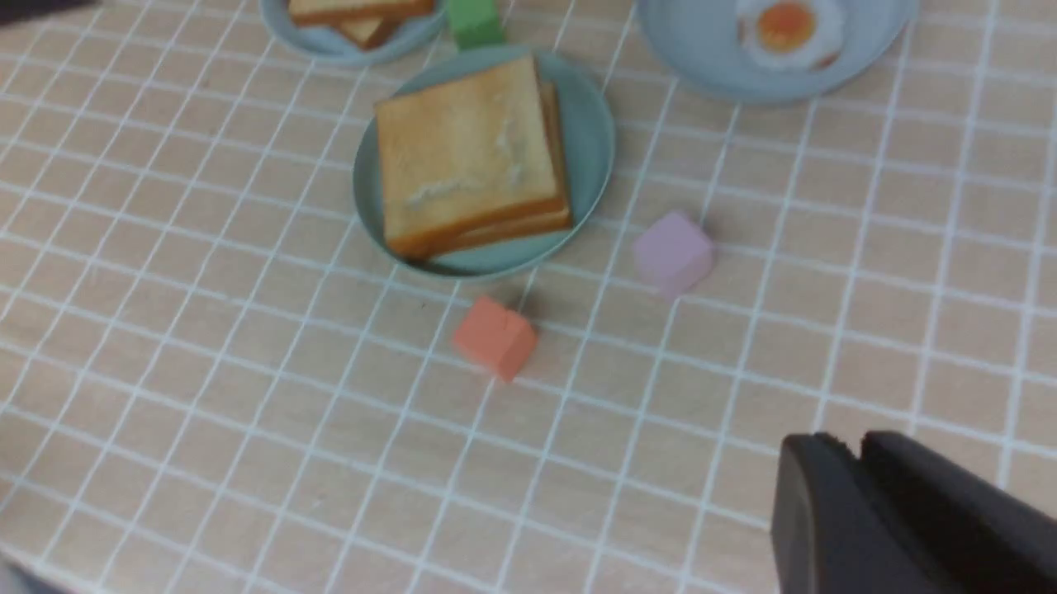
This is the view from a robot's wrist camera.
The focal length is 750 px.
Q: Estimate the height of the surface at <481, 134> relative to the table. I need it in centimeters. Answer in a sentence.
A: It's 4.6 centimetres up.
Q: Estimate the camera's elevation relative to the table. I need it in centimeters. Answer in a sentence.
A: The camera is at 43.7 centimetres.
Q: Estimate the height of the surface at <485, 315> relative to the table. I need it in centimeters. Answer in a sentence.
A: It's 3.4 centimetres up.
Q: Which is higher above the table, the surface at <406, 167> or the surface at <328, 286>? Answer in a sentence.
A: It's the surface at <406, 167>.
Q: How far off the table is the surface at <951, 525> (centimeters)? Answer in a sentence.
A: Its height is 34.3 centimetres.
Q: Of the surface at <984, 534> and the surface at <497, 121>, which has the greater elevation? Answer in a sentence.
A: The surface at <984, 534> is higher.
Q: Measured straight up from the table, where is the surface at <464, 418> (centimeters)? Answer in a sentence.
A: It's 0.0 centimetres up.
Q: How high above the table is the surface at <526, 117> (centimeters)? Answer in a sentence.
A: Its height is 4.8 centimetres.
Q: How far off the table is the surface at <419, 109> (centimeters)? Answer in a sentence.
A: It's 4.4 centimetres up.
